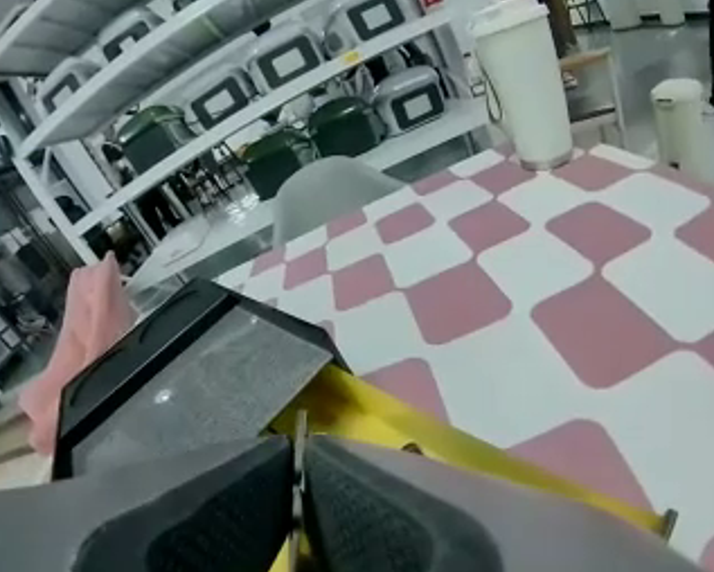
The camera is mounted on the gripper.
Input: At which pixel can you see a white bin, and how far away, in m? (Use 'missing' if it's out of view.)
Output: [528, 77], 0.32 m
